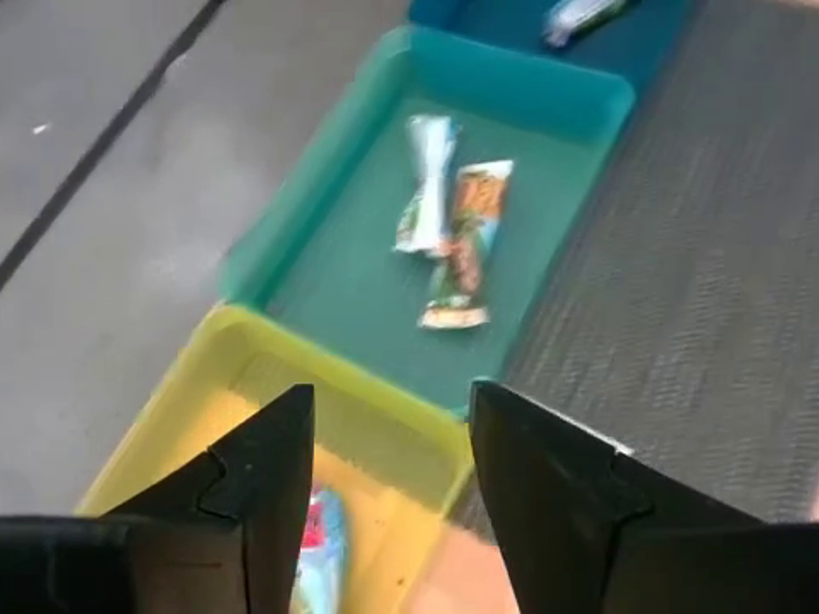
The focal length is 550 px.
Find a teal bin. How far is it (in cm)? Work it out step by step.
Position in the image: (316, 273)
Edges: (315, 135), (555, 255)
Size in the image = √((555 - 315)² + (255 - 135)²) = 268 px
Actual size ≈ 19.3 cm
Distance from the camera = focal length × actual size / size in the image = 550 × 19.3 / 268 = 39.6 cm
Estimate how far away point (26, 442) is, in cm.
134.1
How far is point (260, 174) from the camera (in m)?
1.531
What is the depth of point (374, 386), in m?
0.319
